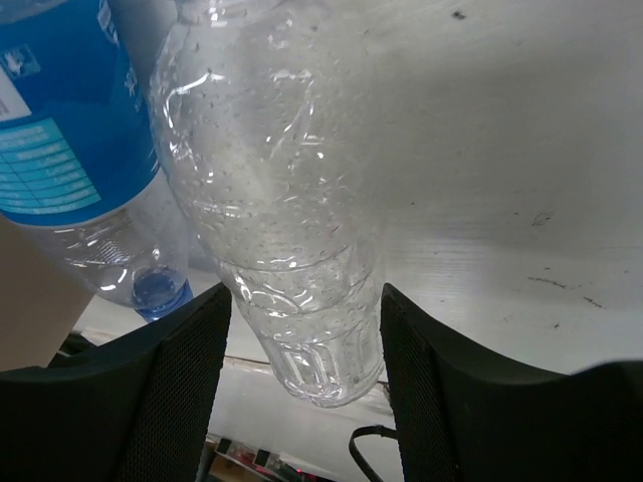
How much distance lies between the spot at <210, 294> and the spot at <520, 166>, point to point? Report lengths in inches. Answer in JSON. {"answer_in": 4.4}
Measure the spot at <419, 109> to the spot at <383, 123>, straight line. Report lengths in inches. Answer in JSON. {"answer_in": 0.5}
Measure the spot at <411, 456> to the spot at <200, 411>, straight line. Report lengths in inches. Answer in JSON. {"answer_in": 2.3}
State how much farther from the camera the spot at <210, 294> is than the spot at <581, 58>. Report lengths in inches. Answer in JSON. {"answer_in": 1.0}
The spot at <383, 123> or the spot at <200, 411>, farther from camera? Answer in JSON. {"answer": "spot at <383, 123>"}
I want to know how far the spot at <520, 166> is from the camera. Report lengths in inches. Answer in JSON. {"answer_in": 5.2}
